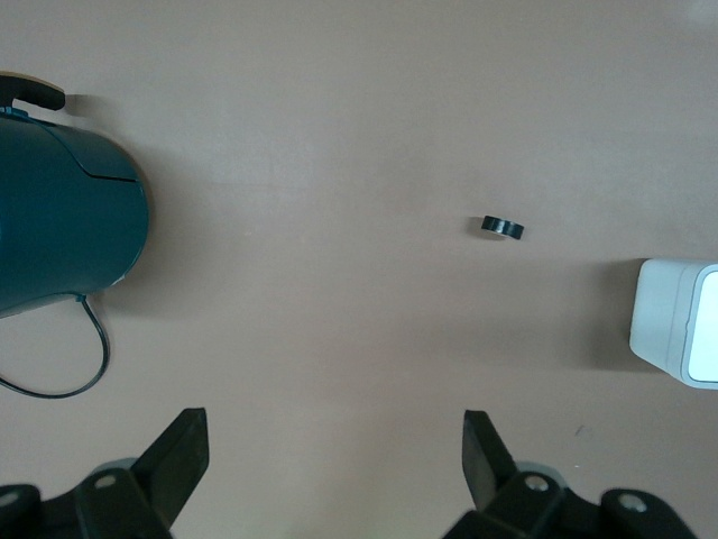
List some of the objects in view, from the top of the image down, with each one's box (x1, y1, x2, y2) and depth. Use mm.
1. teal trash can: [0, 72, 148, 318], 449 mm
2. white plastic container: [630, 259, 718, 390], 526 mm

